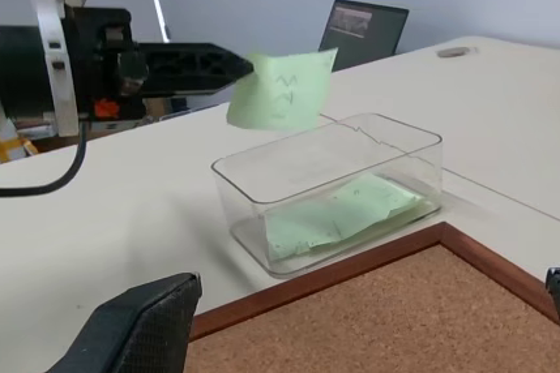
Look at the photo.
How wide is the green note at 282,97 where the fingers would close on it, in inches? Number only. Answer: 2.3
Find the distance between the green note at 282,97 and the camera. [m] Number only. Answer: 0.306
